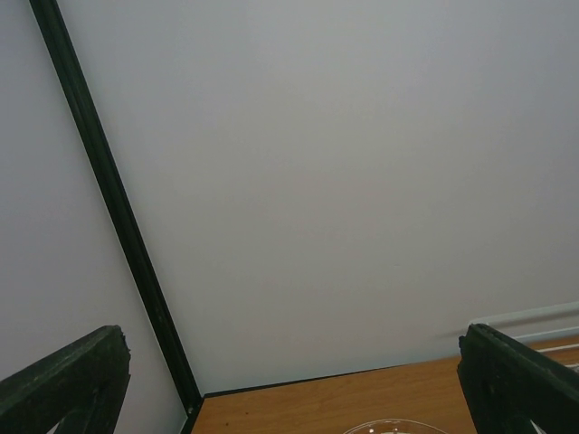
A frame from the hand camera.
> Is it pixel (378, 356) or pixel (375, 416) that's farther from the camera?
Pixel (378, 356)
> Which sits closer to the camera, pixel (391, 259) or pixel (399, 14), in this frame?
Pixel (399, 14)
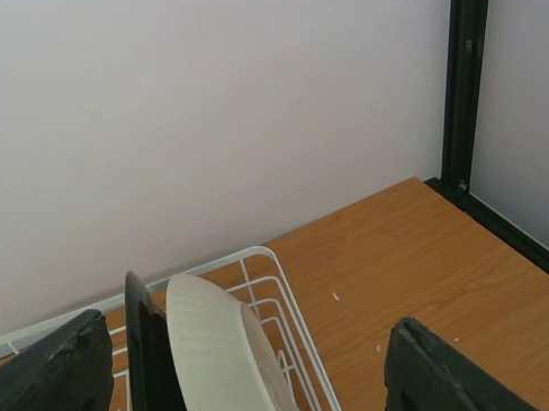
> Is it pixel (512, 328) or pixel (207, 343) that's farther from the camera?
Pixel (512, 328)
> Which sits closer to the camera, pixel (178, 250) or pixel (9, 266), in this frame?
Pixel (9, 266)
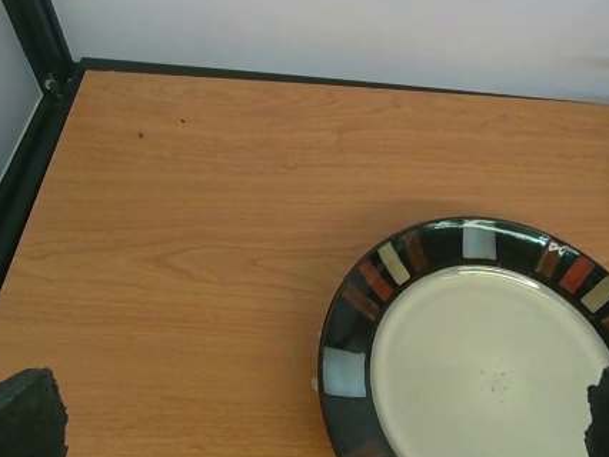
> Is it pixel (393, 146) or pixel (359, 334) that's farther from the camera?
Pixel (393, 146)
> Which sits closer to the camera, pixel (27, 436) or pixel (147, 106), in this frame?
Pixel (27, 436)
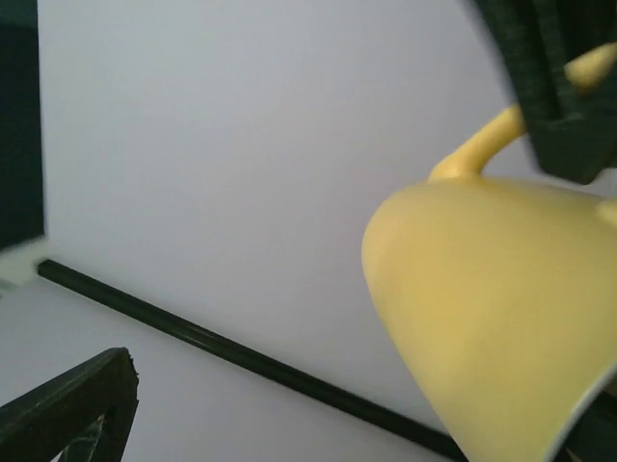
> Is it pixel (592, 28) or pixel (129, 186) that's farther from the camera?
Pixel (129, 186)
